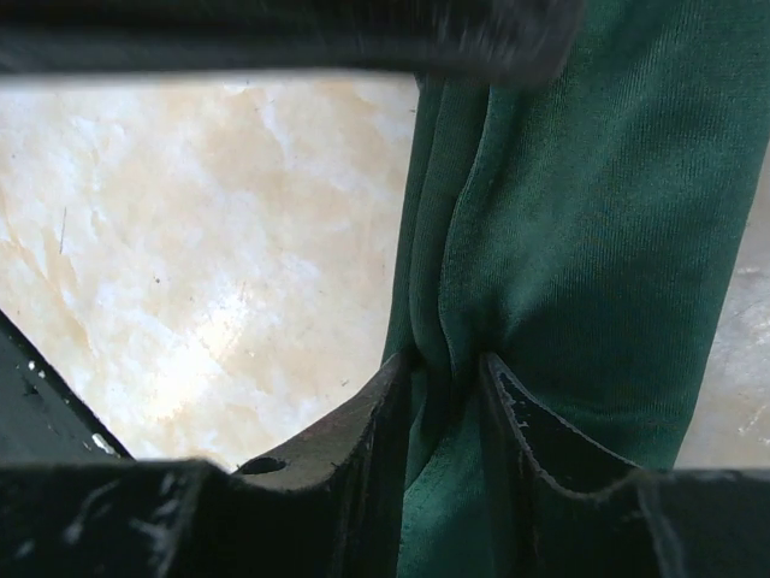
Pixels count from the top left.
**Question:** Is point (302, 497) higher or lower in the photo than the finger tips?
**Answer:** Lower.

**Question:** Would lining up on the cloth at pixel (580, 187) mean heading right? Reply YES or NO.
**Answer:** YES.

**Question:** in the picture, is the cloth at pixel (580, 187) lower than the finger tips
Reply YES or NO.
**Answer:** NO.

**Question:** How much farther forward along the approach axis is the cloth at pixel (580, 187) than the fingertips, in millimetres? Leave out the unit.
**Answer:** 22

